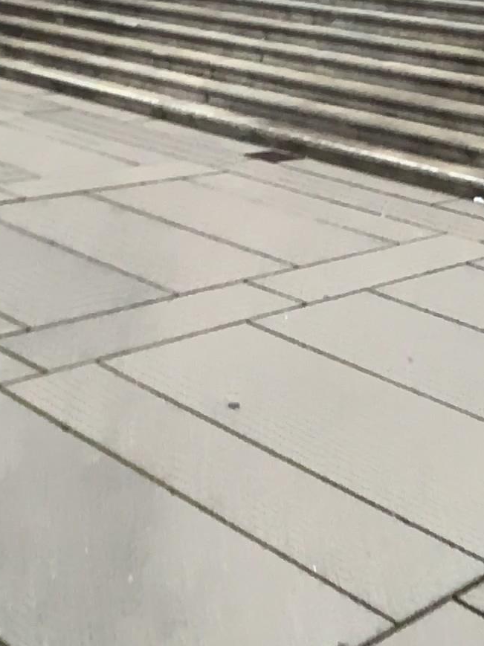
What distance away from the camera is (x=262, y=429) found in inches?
150

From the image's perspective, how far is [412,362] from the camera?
447cm

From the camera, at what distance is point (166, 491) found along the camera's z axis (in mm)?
3367

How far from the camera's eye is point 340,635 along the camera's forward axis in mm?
2778

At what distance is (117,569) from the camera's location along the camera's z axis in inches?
117

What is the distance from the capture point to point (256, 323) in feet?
15.7
